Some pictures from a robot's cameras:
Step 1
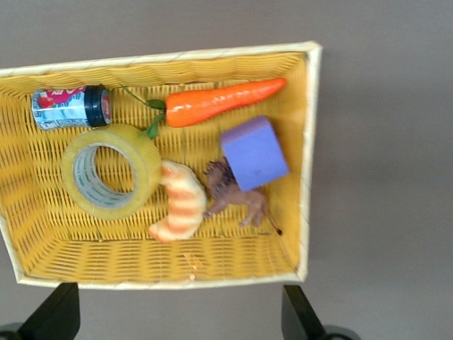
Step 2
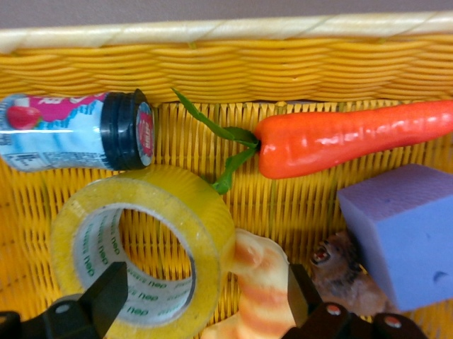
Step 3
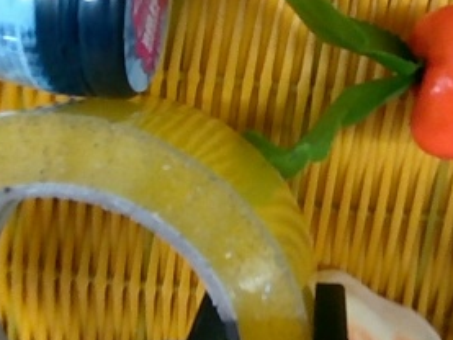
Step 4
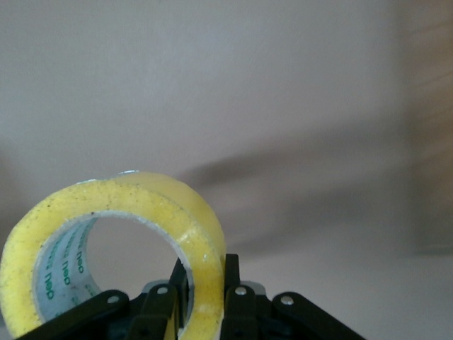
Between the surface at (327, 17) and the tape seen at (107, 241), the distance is 33.9 cm.
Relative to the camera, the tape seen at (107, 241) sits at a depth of 33.0 cm.
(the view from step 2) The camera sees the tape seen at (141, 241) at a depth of 21.5 cm.
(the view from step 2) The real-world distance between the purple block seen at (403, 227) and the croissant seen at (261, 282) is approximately 9.5 cm.
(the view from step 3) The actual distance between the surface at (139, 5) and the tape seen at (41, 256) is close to 10.5 cm.
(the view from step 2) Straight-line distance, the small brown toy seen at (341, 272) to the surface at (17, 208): 25.1 cm.
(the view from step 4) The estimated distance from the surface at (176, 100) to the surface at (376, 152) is 21.3 cm.
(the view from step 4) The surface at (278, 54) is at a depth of 26.5 cm.
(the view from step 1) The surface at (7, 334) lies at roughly 10.7 cm from the camera.
